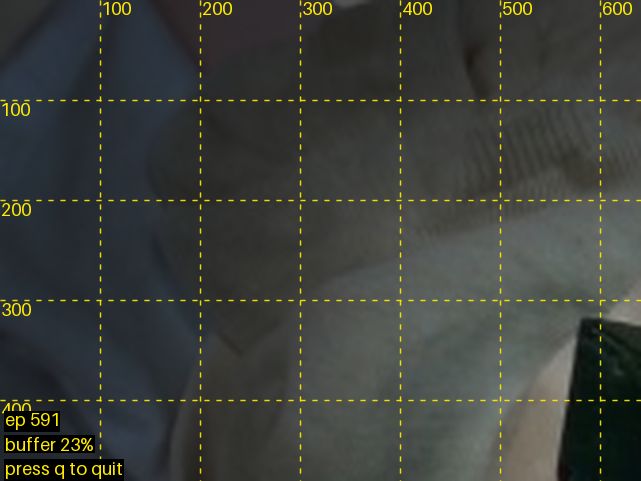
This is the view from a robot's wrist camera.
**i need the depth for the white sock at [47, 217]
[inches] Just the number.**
6

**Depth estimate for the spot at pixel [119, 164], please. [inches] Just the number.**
7

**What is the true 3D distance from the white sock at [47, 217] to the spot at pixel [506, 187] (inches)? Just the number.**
3

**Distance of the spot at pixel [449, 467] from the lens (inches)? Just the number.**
5

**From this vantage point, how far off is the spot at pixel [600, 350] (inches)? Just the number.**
4

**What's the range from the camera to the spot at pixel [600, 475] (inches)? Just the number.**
4

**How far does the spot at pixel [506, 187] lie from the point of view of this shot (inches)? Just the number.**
6

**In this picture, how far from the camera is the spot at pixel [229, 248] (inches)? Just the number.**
7

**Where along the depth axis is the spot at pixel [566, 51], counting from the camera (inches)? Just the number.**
7

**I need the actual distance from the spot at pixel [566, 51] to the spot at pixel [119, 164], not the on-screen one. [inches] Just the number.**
4

